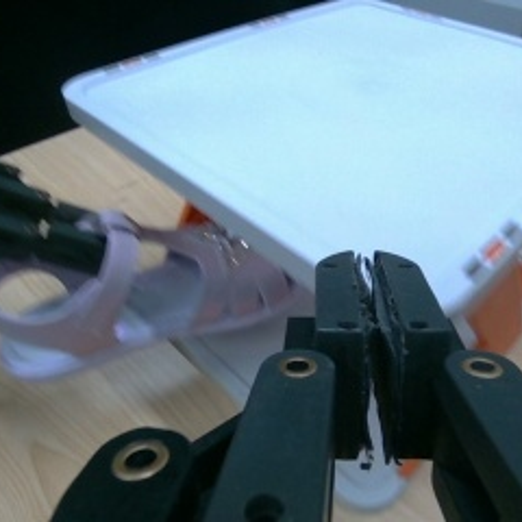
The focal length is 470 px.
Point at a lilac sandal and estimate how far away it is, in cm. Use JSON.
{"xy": [216, 288], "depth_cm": 26.5}
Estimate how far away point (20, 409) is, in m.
0.301
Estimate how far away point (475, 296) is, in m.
0.151
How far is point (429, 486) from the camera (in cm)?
27.0
